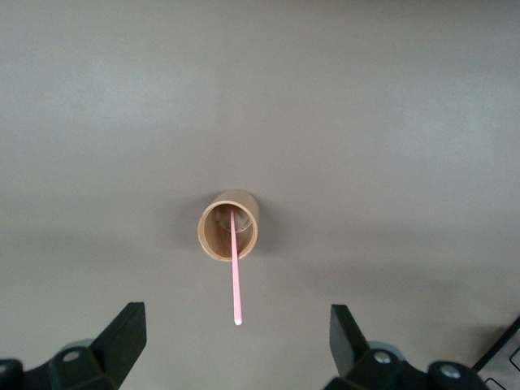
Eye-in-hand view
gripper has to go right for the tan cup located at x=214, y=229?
Nope
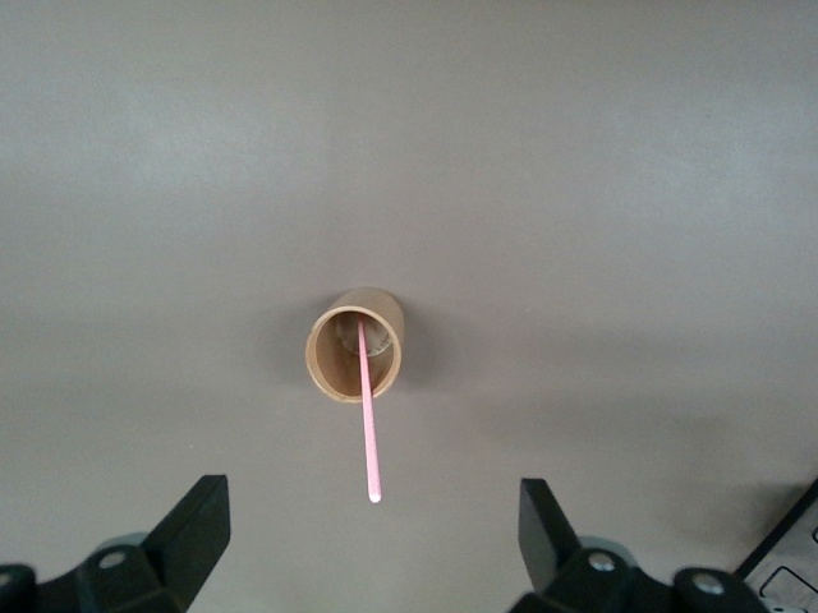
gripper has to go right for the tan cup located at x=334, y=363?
Nope
